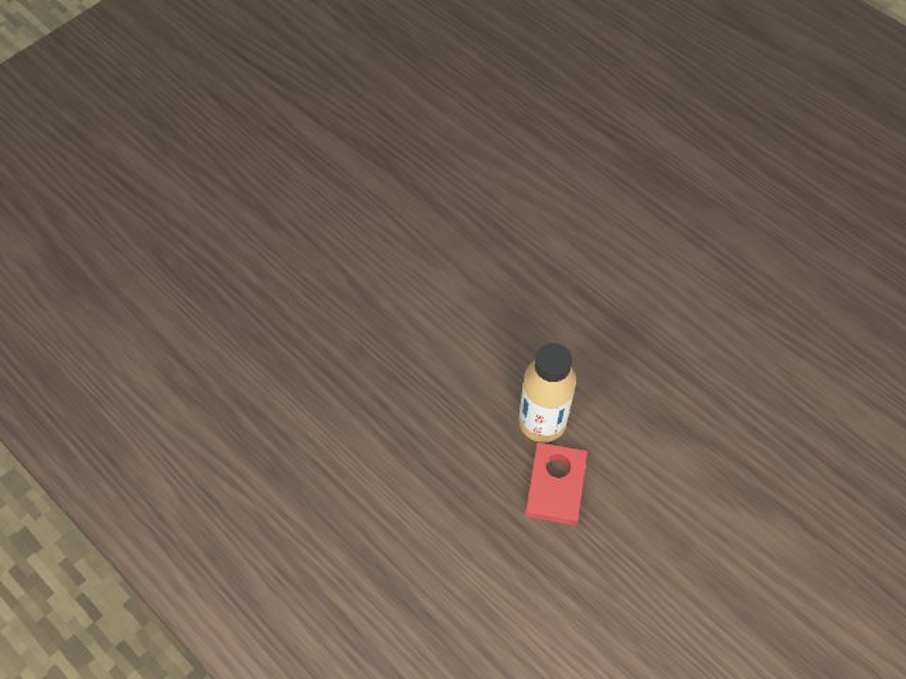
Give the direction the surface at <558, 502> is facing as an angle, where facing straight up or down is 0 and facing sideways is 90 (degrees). 0
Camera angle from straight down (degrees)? 29
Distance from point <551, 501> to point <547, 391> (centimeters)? 11
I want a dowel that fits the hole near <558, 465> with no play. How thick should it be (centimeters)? 2
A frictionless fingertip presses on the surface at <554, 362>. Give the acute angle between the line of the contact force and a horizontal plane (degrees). 90
